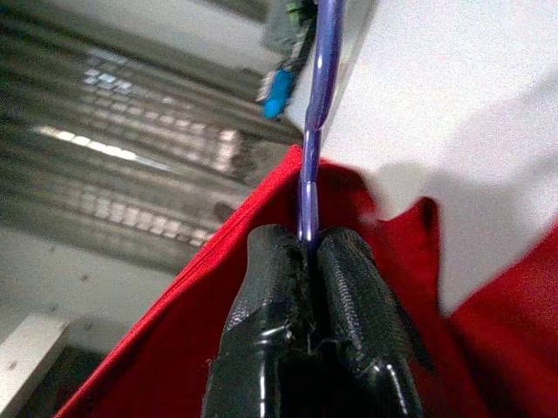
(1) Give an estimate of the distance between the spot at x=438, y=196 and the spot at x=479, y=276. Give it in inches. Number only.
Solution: 3
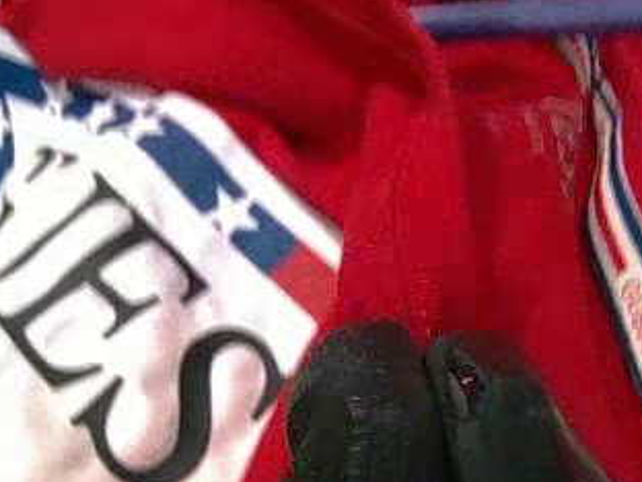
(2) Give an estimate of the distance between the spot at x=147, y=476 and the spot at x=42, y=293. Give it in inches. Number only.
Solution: 2
